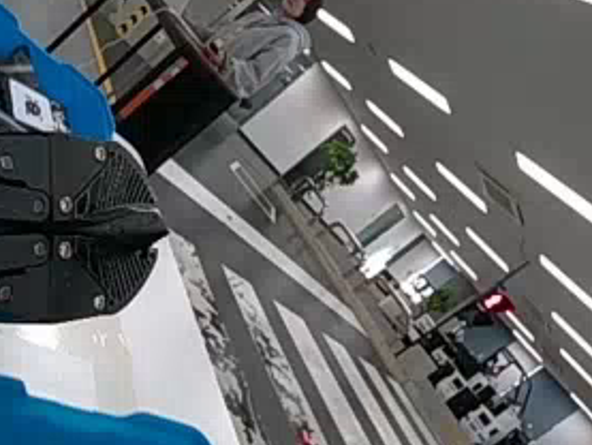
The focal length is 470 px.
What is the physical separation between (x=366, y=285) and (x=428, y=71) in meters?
3.92

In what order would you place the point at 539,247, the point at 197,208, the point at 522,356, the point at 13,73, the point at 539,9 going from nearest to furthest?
the point at 13,73
the point at 539,9
the point at 197,208
the point at 539,247
the point at 522,356

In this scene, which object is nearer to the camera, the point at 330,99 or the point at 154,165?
the point at 154,165

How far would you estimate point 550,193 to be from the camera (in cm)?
460.1

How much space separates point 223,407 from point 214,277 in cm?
273.4

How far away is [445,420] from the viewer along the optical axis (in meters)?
6.89

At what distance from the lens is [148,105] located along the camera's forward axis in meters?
2.00

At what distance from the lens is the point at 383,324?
7.73 m

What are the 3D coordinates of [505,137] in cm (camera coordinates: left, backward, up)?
(-210.7, -463.4, 85.1)

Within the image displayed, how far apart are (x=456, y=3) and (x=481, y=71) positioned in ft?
2.21

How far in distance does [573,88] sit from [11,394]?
3.67 meters

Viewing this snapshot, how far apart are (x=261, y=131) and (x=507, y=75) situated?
484.1 centimetres

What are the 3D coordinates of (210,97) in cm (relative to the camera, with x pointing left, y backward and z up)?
(37.3, -202.9, 54.5)

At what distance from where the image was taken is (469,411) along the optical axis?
8255 millimetres

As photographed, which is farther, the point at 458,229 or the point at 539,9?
the point at 458,229

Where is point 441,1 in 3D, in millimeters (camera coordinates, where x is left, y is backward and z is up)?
(-1234, -3917, 1883)

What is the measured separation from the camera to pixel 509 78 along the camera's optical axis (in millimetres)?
3775

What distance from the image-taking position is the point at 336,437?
306.2 centimetres

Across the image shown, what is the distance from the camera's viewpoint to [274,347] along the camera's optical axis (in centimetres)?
327.8

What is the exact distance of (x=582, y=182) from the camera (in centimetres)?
390.3

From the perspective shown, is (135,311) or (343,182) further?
(343,182)

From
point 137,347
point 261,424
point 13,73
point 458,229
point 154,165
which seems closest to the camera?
point 137,347

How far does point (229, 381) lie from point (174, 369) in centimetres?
194.2
